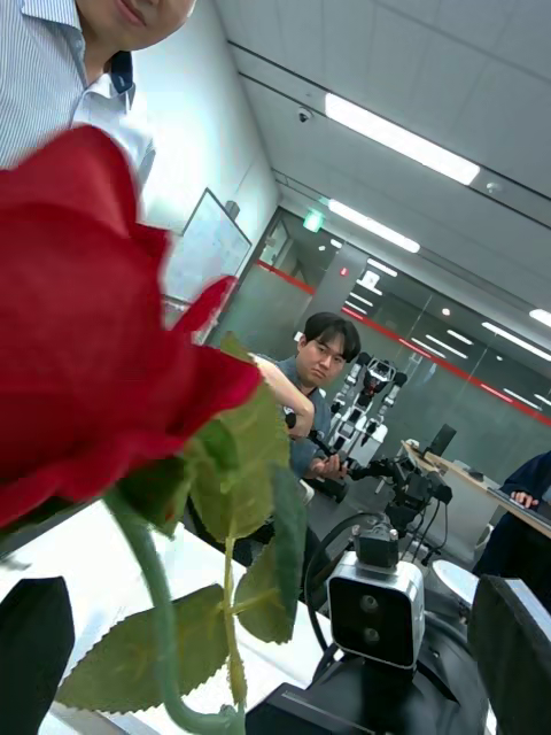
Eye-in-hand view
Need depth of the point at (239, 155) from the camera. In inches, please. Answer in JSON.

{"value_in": 166.3}

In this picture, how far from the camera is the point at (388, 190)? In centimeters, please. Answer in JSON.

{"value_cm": 405.4}

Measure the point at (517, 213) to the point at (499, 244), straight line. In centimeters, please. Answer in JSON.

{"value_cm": 63.9}

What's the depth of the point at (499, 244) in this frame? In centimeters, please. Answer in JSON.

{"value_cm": 387.7}

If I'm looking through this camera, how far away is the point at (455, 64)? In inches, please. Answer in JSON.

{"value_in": 87.3}

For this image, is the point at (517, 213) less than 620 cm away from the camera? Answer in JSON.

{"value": true}

